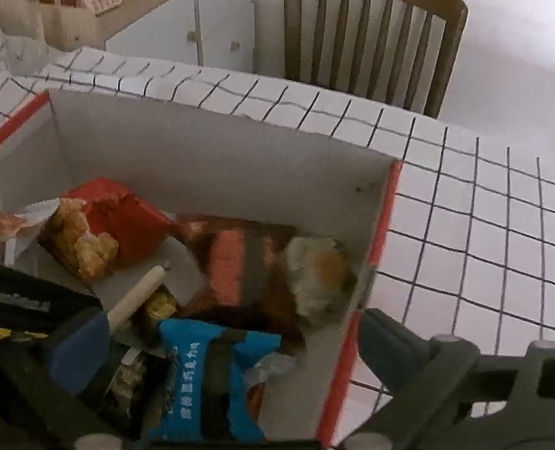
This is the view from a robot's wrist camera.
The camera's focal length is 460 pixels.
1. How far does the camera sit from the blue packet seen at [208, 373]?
203 millimetres.
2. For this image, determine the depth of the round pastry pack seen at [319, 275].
295 millimetres.
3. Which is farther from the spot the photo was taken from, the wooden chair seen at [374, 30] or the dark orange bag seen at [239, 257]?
The wooden chair.
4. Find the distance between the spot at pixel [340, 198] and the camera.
296 millimetres.
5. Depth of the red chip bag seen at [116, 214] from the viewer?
287 millimetres.
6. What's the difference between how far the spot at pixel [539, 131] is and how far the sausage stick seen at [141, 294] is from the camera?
737 millimetres.
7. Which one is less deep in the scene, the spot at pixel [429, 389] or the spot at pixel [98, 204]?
The spot at pixel [429, 389].
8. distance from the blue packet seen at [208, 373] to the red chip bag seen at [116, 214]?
135 millimetres.
